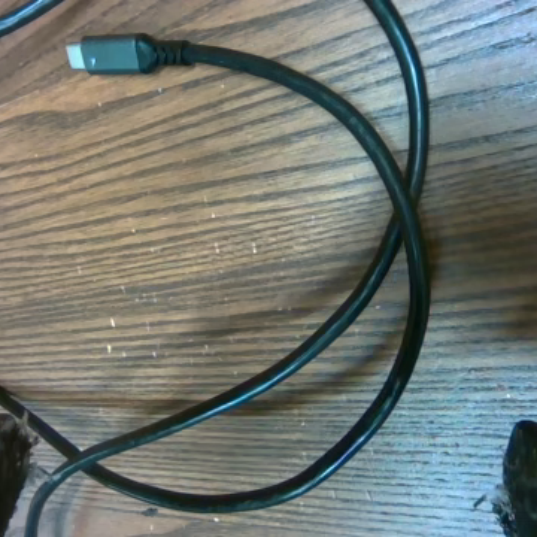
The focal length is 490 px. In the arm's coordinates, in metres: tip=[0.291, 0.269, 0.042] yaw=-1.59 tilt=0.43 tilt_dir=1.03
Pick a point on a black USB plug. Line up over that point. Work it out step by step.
Black USB plug: pixel (106, 54)
Where the gripper would land: (339, 349)
Error right in the picture ≈ -0.072 m
Error up in the picture ≈ 0.085 m
Picture right, in the arm's axes = (cos(yaw), sin(yaw)) = (cos(-1.59), sin(-1.59)) = (-0.019, -1.000)
Picture up, in the arm's axes = (-sin(yaw), cos(yaw)) = (1.000, -0.019)
Move = error right × picture right + error up × picture up = -0.072 × (-0.019, -1.000) + 0.085 × (1.000, -0.019) = (0.086, 0.070) m
Target = tip + move = (0.291, 0.269) + (0.086, 0.070) = (0.377, 0.339) m
Length of the move = √(0.086² + 0.070²) = 0.111 m
Lined up before moving (within 0.02 m)? 0.111 ≥ 0.02, so no
